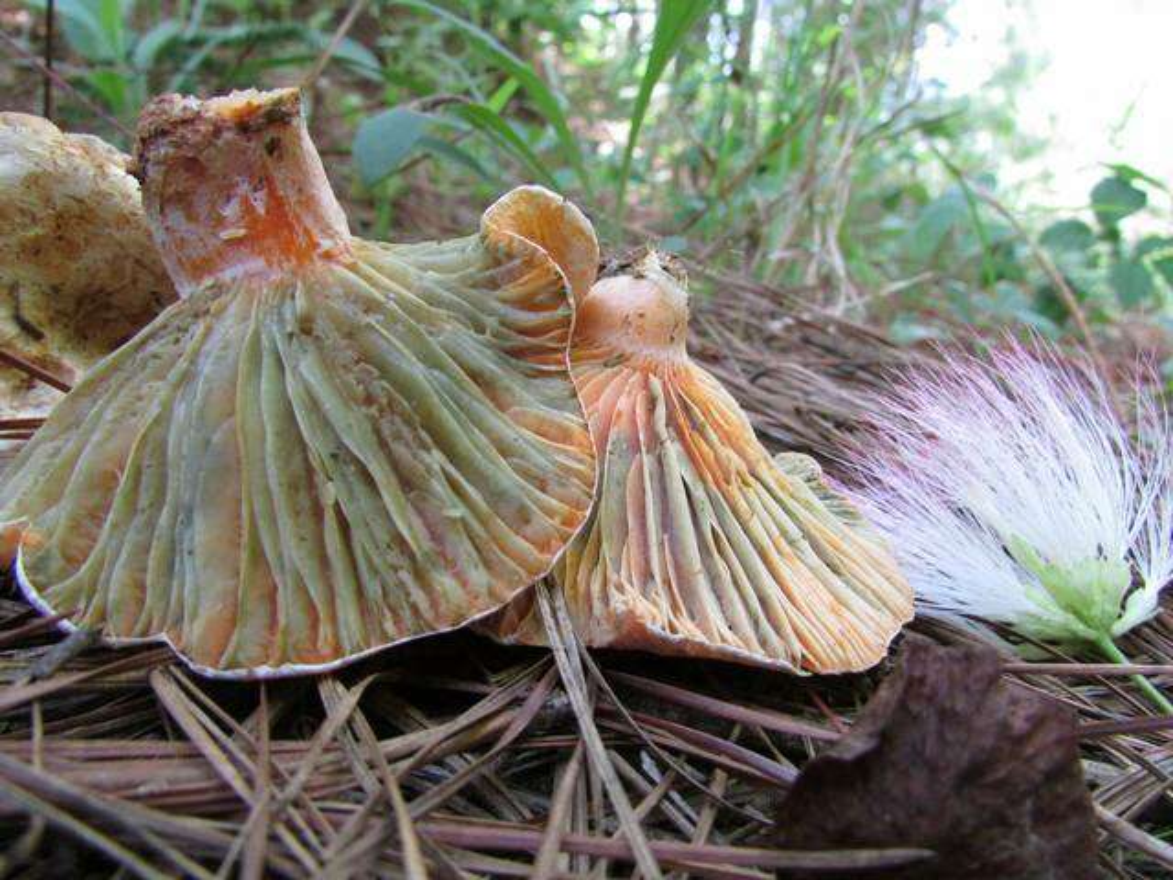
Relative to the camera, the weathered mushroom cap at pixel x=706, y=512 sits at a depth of 14.3 centimetres.
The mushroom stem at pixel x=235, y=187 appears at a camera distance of 13.7 centimetres.
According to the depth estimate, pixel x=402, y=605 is 12.8 centimetres from the camera.
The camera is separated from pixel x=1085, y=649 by 15.4 centimetres.
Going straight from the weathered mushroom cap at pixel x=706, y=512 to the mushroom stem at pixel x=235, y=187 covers 6.8 centimetres.
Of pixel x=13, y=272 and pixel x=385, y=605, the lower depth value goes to pixel x=385, y=605.
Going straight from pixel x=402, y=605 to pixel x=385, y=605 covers 0.2 centimetres.
